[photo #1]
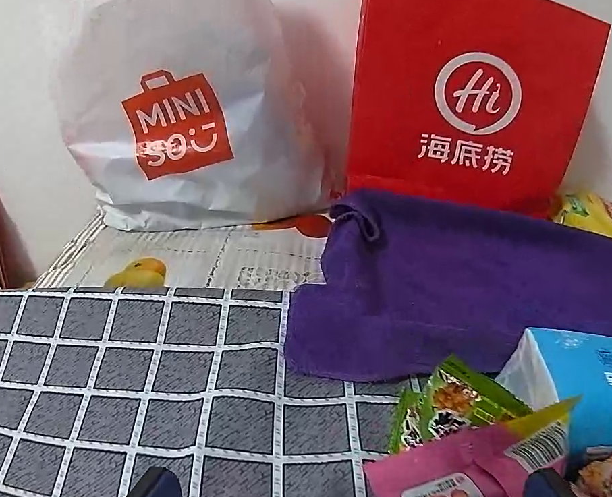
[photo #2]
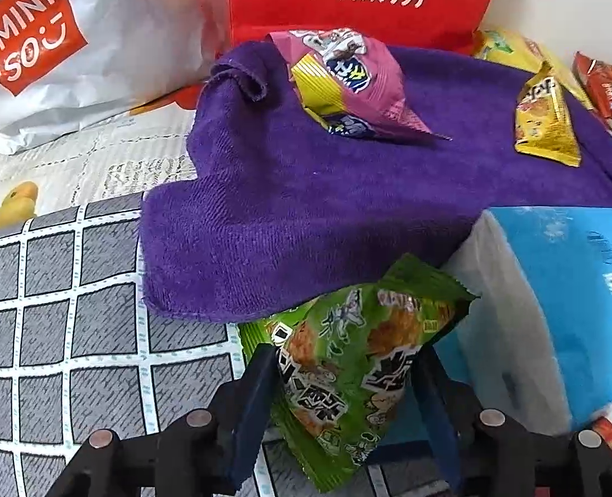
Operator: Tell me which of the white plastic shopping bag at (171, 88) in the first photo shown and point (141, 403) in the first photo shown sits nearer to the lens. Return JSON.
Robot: {"answer": "point (141, 403) in the first photo shown"}
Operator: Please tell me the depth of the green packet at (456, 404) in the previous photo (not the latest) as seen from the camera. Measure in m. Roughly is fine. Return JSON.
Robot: {"answer_m": 0.16}
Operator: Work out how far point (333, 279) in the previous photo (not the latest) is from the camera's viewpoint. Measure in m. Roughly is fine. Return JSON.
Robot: {"answer_m": 0.29}
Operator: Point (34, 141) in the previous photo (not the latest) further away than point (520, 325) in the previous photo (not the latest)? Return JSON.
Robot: {"answer": true}
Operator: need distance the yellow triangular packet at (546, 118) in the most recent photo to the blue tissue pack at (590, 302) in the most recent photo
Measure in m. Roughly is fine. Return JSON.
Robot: {"answer_m": 0.20}
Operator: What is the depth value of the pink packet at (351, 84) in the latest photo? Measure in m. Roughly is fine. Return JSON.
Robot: {"answer_m": 0.17}
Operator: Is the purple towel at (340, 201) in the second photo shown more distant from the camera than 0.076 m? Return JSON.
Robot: {"answer": true}
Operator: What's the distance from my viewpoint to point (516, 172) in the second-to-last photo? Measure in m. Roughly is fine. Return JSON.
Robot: {"answer_m": 0.38}
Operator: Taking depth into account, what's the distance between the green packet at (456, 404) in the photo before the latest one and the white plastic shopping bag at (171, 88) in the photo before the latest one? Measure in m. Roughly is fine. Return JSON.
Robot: {"answer_m": 0.32}
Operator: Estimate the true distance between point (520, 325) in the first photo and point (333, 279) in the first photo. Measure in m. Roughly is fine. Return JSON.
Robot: {"answer_m": 0.15}
